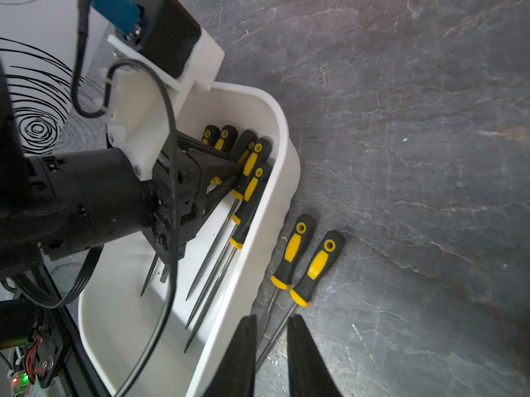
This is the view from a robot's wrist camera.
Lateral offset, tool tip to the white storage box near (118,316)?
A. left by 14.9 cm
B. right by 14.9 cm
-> A.
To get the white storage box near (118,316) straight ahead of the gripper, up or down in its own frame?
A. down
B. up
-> A.
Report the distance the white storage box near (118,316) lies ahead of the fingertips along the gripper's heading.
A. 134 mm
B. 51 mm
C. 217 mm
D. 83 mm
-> D.
